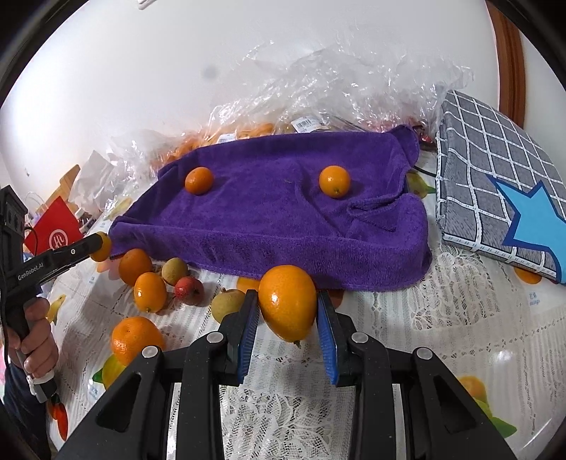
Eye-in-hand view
The spot at column 374, row 187 vs the oval kumquat at column 287, row 307: is the first one farther from the camera?
Answer: Yes.
The spot at column 168, row 326 vs the spot at column 154, row 76: is the first one farther from the camera?
Answer: No.
The spot at column 305, row 316 vs the spot at column 439, row 385: is the first one farther from the camera?
Answer: Yes.
The spot at column 440, row 233 vs the spot at column 334, row 372: is the first one farther from the camera?
Answer: Yes.
